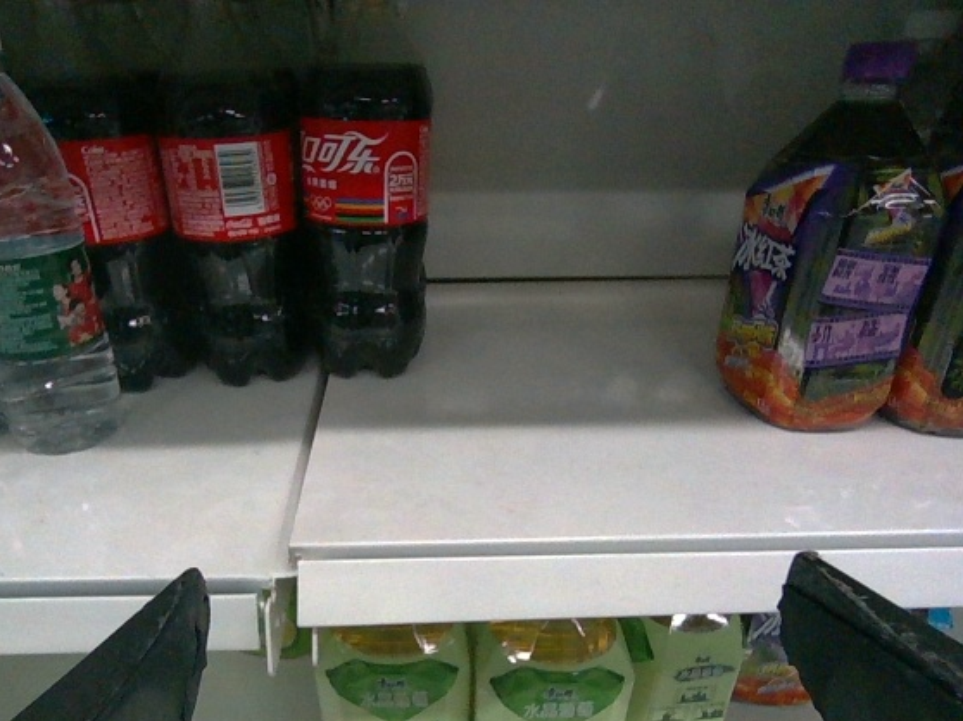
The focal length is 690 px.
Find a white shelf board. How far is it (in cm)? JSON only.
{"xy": [560, 464], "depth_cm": 37.1}
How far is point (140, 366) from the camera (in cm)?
44.8
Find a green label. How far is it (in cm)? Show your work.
Location: (38, 306)
Endpoints: (28, 257), (47, 357)
Size in pixels = sqrt((47 - 28)**2 + (357 - 257)**2) = 102 px
Actual size ~ 5.3 cm
Depth = focal length * actual size / size in pixels = 690 * 5.3 / 102 = 35.9 cm
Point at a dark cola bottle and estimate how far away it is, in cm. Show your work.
Location: (368, 90)
Endpoints: (302, 188), (427, 188)
Size in pixels = 427 - 302 = 125 px
Actual size ~ 7.6 cm
Depth = focal length * actual size / size in pixels = 690 * 7.6 / 125 = 42.0 cm
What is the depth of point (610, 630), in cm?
35.7
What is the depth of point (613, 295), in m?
0.591
